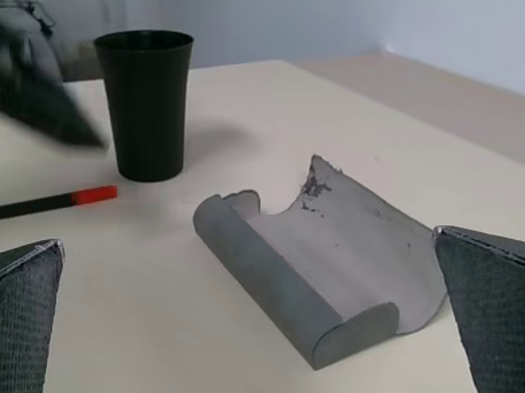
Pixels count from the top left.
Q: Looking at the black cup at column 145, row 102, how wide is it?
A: 6.5 centimetres wide.
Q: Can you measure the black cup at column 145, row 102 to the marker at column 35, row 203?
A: About 11.8 centimetres, straight-line.
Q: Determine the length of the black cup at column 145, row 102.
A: Looks like 13.0 centimetres.
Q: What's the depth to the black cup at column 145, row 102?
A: Maybe 41.7 centimetres.
